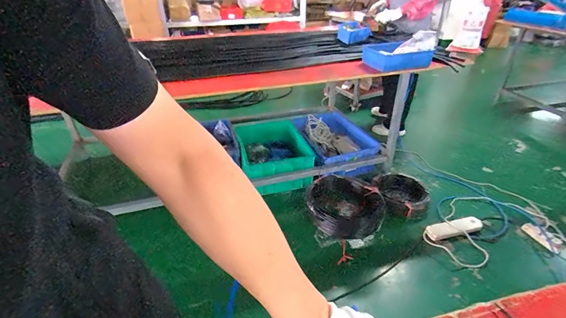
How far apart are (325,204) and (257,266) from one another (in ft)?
4.592

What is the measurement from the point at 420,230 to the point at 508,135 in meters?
1.380

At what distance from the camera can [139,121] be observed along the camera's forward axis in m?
0.294

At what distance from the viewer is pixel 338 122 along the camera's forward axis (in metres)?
2.267

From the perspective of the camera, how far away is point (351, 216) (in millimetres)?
1628

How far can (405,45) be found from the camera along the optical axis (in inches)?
55.58

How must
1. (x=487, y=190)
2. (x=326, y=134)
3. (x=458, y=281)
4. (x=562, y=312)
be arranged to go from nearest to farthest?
(x=562, y=312) → (x=458, y=281) → (x=487, y=190) → (x=326, y=134)

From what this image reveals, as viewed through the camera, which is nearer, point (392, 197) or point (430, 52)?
point (430, 52)

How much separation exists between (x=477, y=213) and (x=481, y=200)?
0.090 meters

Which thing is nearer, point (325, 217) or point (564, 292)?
point (564, 292)

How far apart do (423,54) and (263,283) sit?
1339 millimetres

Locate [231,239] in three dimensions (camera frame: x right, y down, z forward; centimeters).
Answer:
(-5.6, 8.7, 33.2)

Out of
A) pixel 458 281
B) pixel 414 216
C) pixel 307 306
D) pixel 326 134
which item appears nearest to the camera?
pixel 307 306

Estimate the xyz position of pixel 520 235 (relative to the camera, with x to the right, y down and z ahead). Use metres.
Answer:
(1.134, 0.367, 1.475)

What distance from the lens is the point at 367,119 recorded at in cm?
271.7

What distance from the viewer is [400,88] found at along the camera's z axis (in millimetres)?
1834

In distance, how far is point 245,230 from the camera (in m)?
0.330

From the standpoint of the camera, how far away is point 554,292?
0.463 meters

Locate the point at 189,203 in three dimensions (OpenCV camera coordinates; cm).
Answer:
(-10.0, 4.8, 32.9)

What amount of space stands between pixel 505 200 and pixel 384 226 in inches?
27.57

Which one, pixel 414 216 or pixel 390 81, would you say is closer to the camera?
pixel 414 216

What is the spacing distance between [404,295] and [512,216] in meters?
0.772

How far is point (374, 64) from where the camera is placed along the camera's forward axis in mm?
1501
